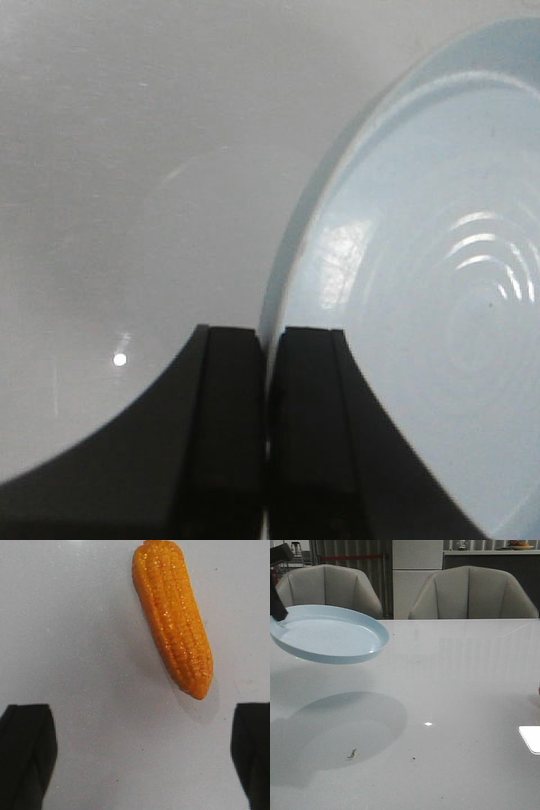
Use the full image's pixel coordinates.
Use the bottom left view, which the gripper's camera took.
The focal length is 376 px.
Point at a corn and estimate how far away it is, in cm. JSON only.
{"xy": [172, 616], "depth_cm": 29.3}
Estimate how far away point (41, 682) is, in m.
0.322
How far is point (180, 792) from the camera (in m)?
0.294
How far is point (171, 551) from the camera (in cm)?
30.7
